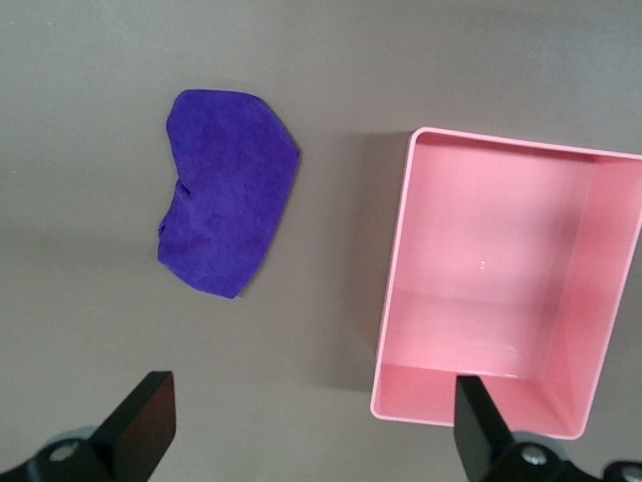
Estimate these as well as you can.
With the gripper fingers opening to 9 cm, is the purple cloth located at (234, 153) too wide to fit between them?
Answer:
yes
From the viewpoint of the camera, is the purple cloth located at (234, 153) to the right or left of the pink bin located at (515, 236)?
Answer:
left
